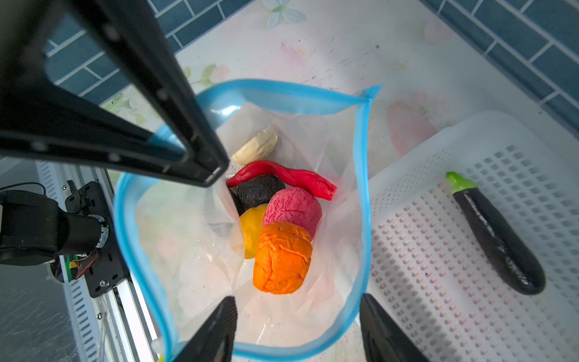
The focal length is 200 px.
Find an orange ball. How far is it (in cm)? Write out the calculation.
Position in the image: (284, 245)
Opposite edges: (256, 252), (310, 263)
Apparent size = sqrt((310 - 256)**2 + (263 - 252)**2) = 55 px
Real size ~ 4.6 cm
Distance from the camera = focal length * real size / apparent size = 200 * 4.6 / 55 = 16.7 cm
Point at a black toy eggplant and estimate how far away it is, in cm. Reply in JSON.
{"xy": [513, 260], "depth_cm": 25.4}
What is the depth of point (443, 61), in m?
0.372
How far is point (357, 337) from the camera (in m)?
0.296
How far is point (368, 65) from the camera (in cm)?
39.2
